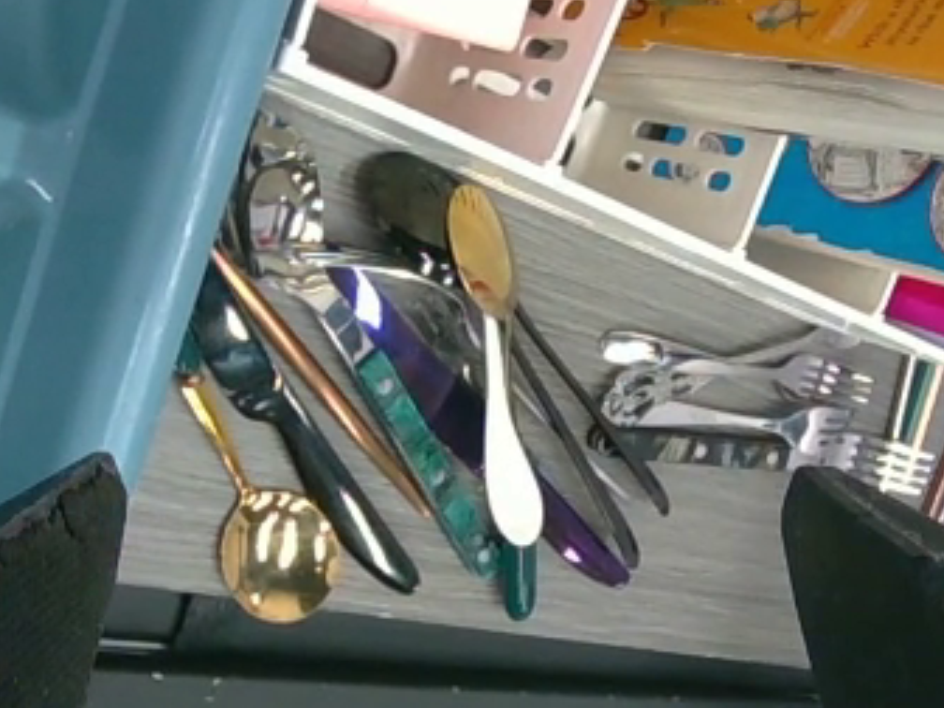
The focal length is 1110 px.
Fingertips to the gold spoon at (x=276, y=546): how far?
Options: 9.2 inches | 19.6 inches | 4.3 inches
9.2 inches
